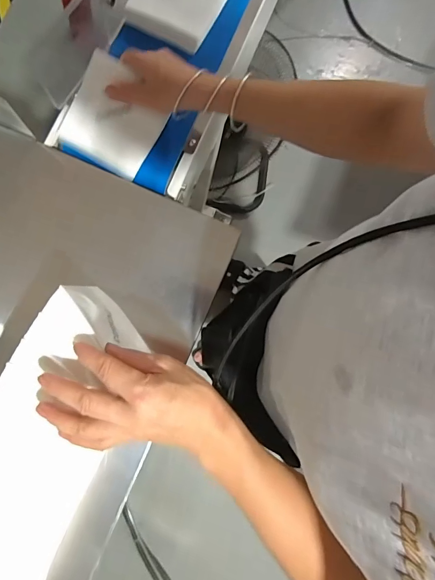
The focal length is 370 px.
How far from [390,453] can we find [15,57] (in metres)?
1.851

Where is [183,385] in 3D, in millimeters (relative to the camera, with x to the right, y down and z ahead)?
(-31, 75, 311)

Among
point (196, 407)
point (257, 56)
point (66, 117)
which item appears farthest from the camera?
point (257, 56)

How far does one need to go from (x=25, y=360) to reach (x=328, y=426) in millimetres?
256

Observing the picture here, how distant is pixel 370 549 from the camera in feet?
0.713

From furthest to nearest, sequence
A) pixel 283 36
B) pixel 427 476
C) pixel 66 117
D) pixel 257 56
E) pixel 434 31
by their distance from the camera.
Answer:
pixel 434 31 → pixel 283 36 → pixel 257 56 → pixel 66 117 → pixel 427 476

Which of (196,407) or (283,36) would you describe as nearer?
(196,407)

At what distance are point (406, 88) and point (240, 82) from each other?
0.162 meters

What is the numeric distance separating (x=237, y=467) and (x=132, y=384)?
0.115 metres

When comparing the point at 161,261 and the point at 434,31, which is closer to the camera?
the point at 161,261

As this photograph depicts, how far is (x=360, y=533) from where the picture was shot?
223 millimetres

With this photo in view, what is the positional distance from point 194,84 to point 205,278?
0.759 ft

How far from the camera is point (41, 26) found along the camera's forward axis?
1.353 metres

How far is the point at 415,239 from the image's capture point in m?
0.221

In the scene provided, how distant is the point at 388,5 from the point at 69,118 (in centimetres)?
173.0

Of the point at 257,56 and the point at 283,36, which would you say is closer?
the point at 257,56

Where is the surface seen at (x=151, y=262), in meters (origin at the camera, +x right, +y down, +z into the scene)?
(-0.087, -0.038, 0.462)

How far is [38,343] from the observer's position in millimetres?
328

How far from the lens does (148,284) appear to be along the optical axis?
1.514 feet

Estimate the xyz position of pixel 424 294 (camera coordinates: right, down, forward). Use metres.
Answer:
(0.103, 0.000, 0.203)

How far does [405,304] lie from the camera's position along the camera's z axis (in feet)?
0.689

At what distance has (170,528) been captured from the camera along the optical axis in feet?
4.730

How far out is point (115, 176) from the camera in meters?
0.460
